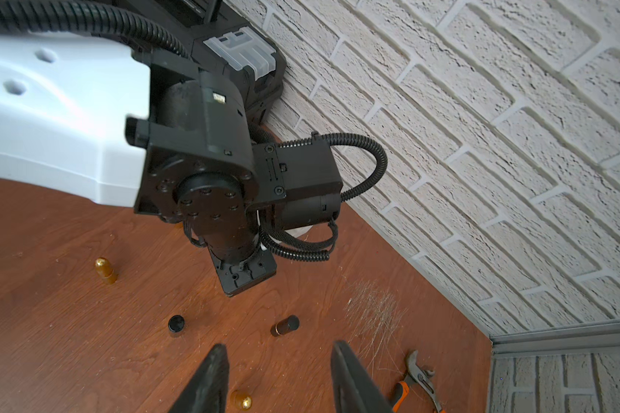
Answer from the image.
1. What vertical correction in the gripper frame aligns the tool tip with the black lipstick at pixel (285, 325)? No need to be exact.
down 22 centimetres
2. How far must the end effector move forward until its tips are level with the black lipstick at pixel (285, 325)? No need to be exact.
21 centimetres
